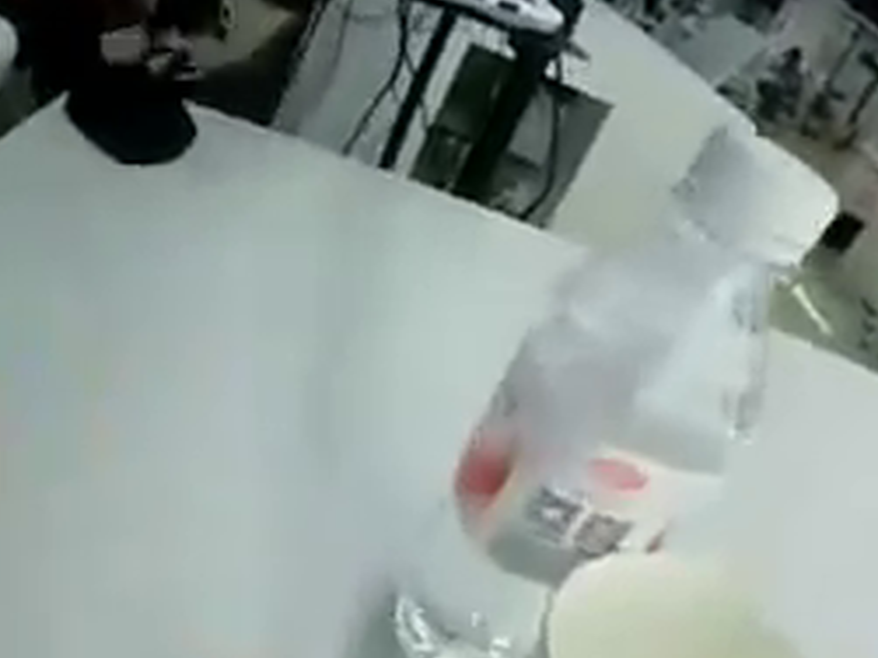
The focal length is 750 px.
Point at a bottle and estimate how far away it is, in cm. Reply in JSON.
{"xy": [627, 400], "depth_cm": 15.6}
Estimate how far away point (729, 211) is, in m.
0.148
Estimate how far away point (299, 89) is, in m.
1.426
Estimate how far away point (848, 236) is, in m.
4.368
